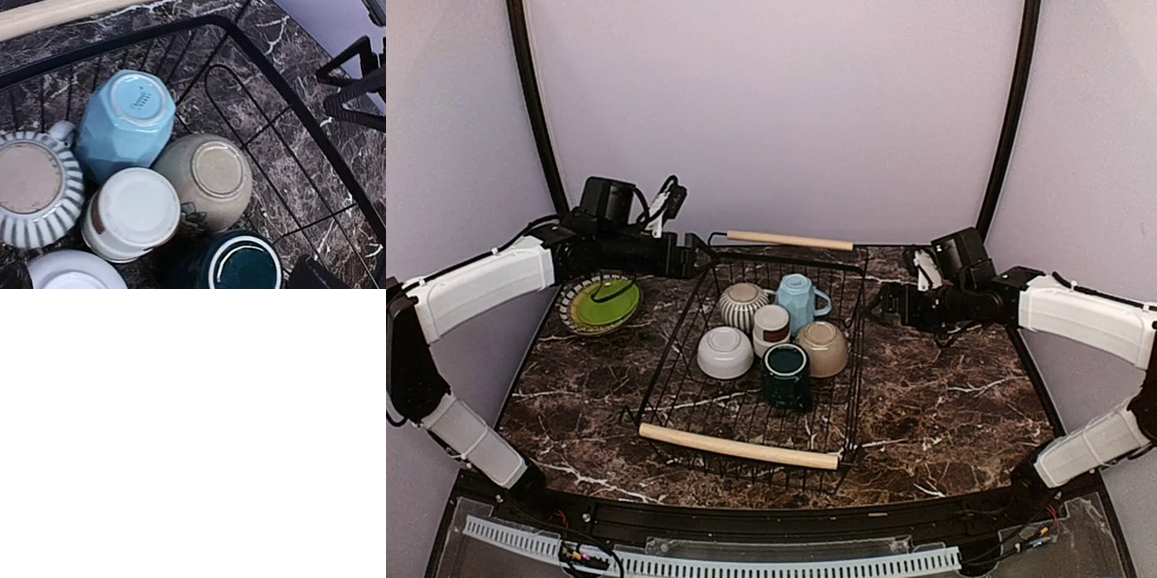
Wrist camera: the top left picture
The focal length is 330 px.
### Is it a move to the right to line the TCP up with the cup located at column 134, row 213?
No

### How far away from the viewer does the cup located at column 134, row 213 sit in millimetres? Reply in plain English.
It's 240 mm away.

